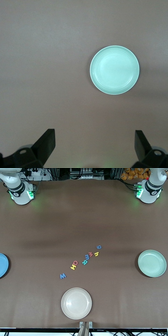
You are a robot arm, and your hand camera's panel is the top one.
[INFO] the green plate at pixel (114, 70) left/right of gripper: Right
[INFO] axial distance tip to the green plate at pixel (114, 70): 16 inches
